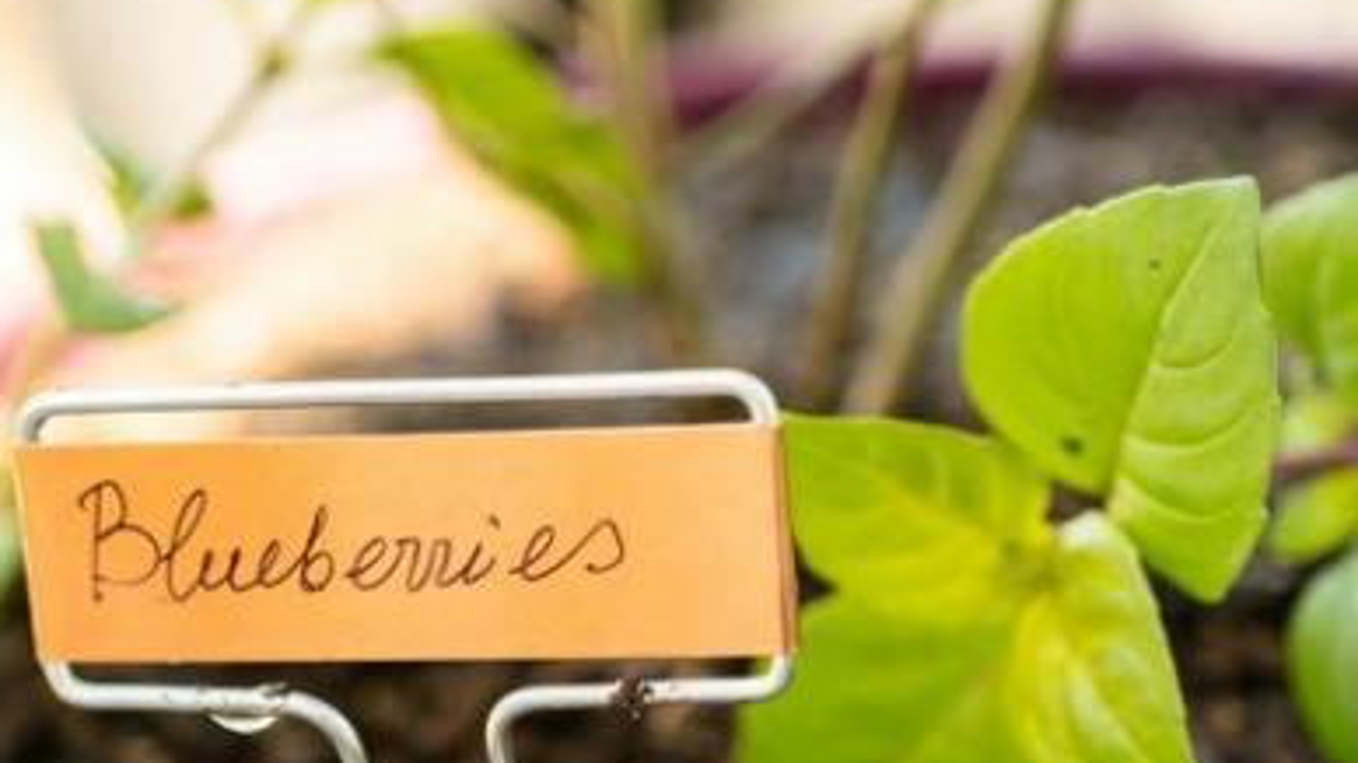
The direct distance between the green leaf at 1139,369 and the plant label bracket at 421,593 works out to 8.4 centimeters.
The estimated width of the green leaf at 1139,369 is 3.3 centimeters.
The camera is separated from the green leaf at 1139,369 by 44.1 centimeters.
